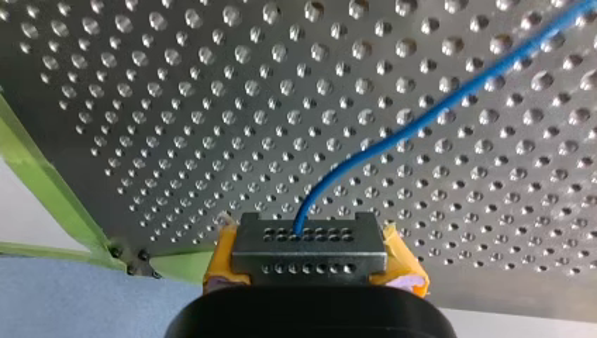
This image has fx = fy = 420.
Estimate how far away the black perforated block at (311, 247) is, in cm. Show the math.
Physical span ≈ 4.2 cm
Edges: (233, 247), (385, 247)
Span in pixels = 385 - 233 = 152 px
Distance = focal length * physical span / span in pixels = 420 * 4.2 / 152 = 11.6 cm
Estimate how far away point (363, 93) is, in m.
0.222
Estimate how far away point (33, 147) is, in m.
0.317
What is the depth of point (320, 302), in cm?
8.5
